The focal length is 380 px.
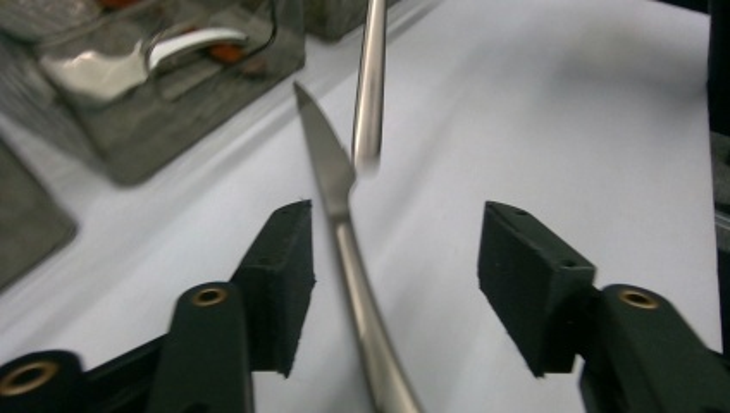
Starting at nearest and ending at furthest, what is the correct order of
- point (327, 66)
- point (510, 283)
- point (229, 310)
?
point (229, 310) < point (510, 283) < point (327, 66)

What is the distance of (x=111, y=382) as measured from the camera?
0.059m

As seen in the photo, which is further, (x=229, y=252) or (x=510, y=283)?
(x=229, y=252)

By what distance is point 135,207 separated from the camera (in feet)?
0.587

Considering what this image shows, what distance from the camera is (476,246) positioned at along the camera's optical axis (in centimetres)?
18.3

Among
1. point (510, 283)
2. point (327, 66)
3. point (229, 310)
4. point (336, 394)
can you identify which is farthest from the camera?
point (327, 66)

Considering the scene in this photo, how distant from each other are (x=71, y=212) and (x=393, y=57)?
0.225 metres

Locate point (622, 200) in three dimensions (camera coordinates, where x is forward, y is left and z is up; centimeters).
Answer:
(21.1, -14.6, 0.4)

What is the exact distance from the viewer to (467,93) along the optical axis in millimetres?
261

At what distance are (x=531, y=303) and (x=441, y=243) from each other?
0.350ft

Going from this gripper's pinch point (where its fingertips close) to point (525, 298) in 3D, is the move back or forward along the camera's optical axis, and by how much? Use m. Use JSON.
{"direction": "back", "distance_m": 0.036}

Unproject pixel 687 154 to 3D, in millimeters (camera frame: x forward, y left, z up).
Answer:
(240, -209, 34)

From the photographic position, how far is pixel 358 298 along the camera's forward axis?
0.157 meters

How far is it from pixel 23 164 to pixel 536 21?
0.382 meters

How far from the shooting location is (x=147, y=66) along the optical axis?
16.0 cm

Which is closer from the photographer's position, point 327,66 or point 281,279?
point 281,279

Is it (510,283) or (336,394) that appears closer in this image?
(510,283)

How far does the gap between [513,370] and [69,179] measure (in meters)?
0.224

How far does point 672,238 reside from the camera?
0.197m

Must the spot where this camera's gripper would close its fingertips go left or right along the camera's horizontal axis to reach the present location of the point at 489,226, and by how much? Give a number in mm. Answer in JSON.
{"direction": "right", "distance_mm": 21}

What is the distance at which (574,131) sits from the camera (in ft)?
0.805

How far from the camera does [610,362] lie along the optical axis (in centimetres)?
6.1

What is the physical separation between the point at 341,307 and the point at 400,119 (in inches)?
5.12

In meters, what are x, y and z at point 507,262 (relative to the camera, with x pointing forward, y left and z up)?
(0.085, -0.032, -0.013)

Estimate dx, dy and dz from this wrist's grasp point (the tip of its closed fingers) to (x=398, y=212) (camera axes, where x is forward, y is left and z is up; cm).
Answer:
(7.8, -0.7, 0.4)

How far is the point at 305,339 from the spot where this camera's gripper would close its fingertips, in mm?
66

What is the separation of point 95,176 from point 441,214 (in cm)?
17.7
